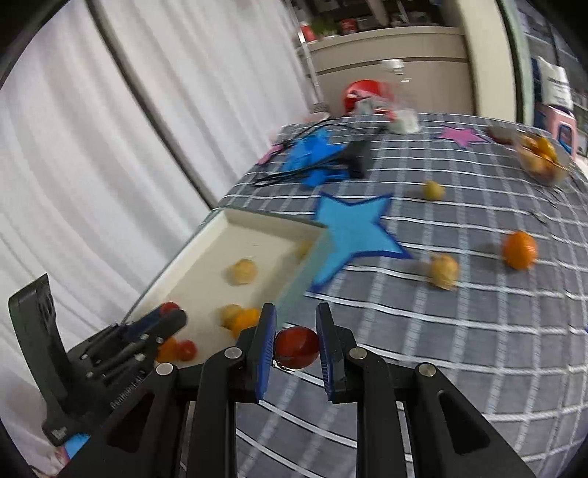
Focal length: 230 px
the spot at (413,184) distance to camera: 27.5 cm
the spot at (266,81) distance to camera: 102.3 cm
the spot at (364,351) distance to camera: 7.5 cm
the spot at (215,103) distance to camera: 69.3 cm
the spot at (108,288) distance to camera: 49.2 cm
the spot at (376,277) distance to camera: 20.9 cm
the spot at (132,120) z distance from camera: 45.7 cm
